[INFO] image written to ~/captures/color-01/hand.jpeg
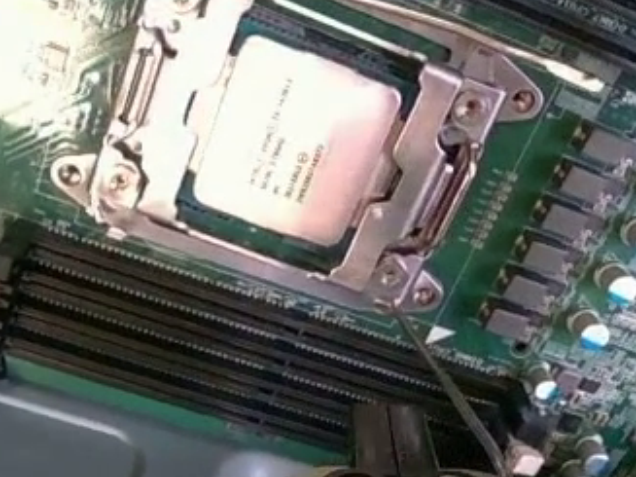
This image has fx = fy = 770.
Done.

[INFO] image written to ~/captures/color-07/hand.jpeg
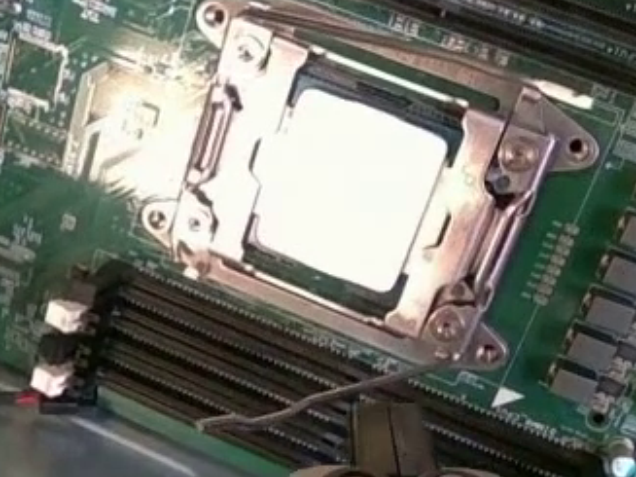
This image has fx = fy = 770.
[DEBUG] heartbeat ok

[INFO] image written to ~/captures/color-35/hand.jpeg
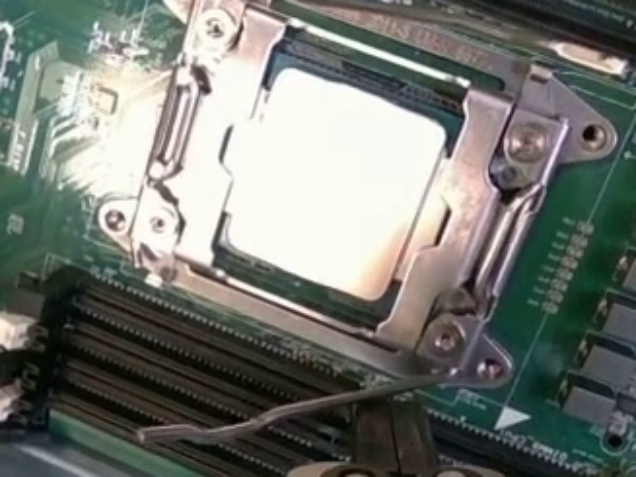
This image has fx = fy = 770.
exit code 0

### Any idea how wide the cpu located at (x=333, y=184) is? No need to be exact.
~4 centimetres

